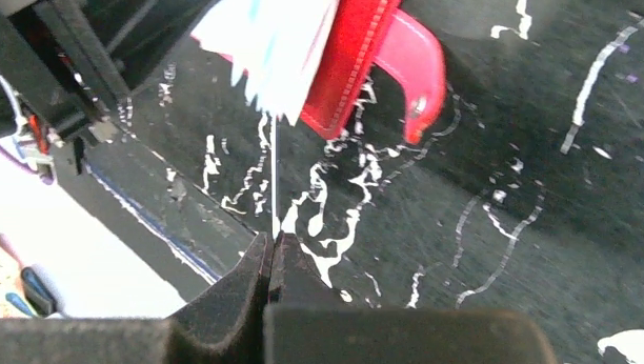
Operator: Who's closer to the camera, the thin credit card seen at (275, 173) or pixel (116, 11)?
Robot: Pixel (116, 11), by the look of it.
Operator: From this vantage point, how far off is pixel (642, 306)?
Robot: Roughly 0.156 m from the viewpoint.
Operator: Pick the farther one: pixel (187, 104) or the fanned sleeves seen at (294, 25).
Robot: Pixel (187, 104) is the farther one.
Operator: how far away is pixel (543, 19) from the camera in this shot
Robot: Roughly 0.140 m.
